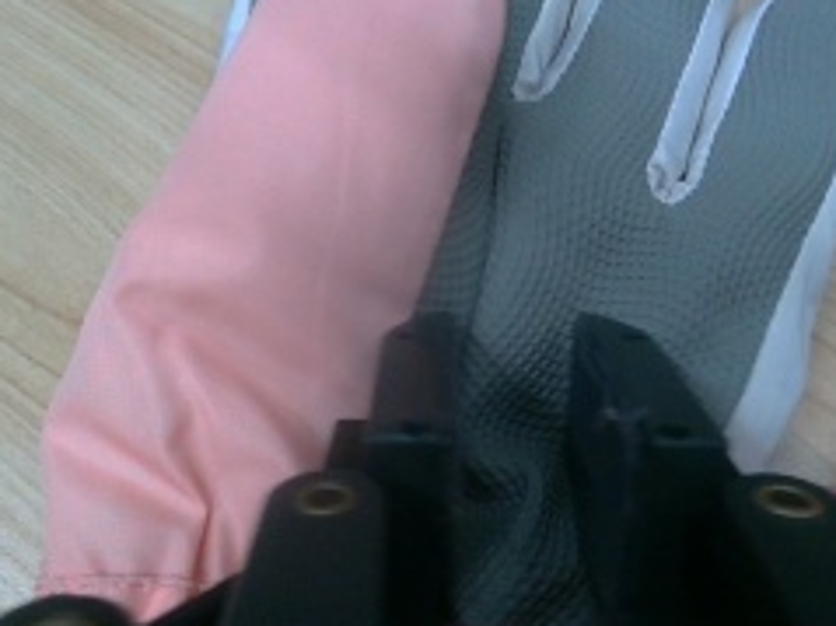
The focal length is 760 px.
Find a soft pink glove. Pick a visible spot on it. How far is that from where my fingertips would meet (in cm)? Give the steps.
Where the fingertips would meet: pixel (496, 393), depth ≈ 11.2 cm
Soft pink glove: pixel (274, 260), depth ≈ 10.3 cm
Forward = object depth - fingertip depth = 10.3 - 11.2 = -0.9 cm
Right of the fingertips ≈ -3.1 cm
Down from the fingertips ≈ -1.8 cm
Distance = √(forward² + right² + down²) = √((-0.9)² + (-3.1)² + (-1.8)²) = 3.7 cm
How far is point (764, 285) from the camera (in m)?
0.107
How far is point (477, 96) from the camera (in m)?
0.124
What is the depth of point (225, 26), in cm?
16.2
